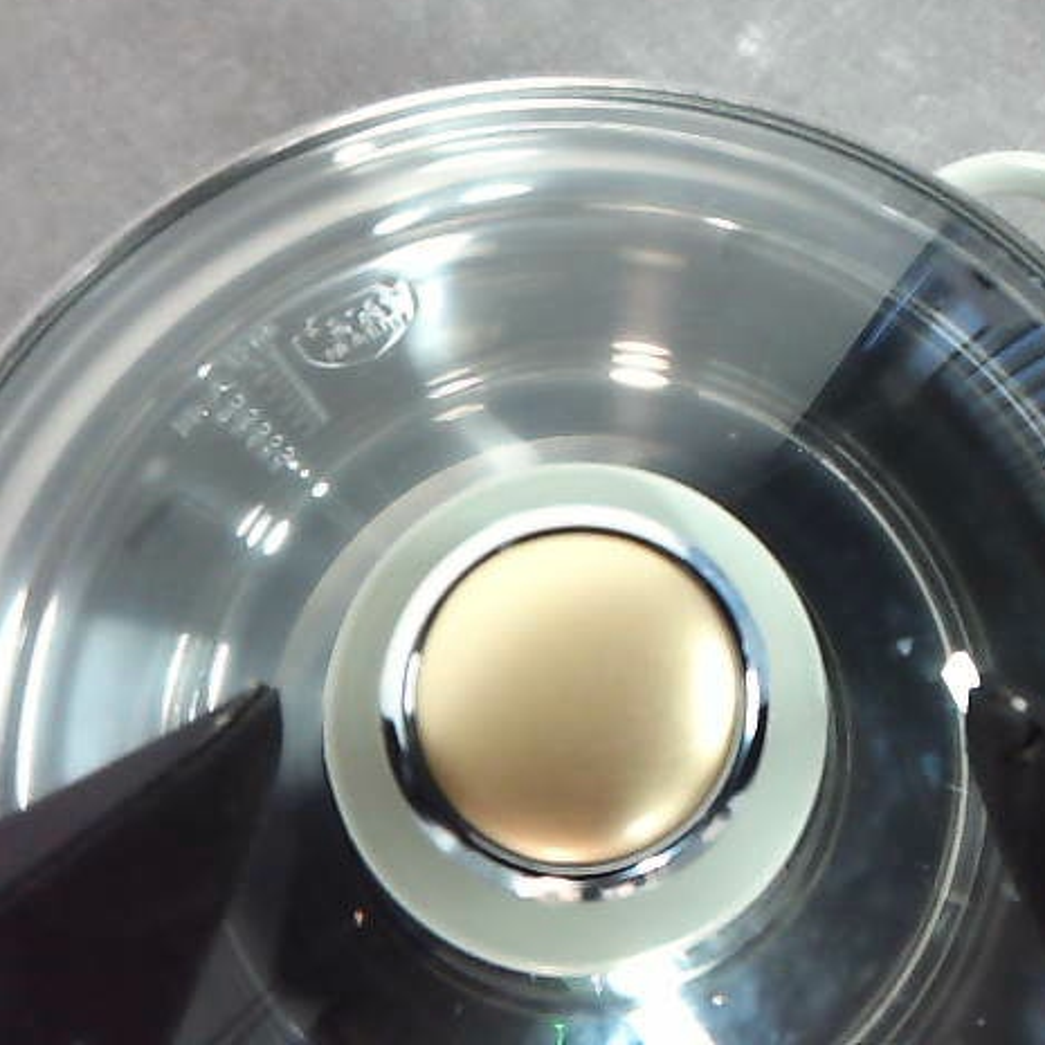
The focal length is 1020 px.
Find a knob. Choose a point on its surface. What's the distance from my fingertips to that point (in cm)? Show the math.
Where the fingertips would meet: at (625, 713), depth ~ 13.3 cm
Knob: at (576, 695), depth ~ 12.4 cm
Ahead = object depth - fingertip depth = 12.4 - 13.3 = -0.9 cm
Right of the fingertips ~ -0.6 cm
Down from the fingertips ~ -0.4 cm
Straight-line distance = sqrt(ahead**2 + right**2 + down**2) = sqrt((-0.9)**2 + (-0.6)**2 + (-0.4)**2) = 1.2 cm
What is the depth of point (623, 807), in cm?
12.2
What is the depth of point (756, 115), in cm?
19.7
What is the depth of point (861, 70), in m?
0.367
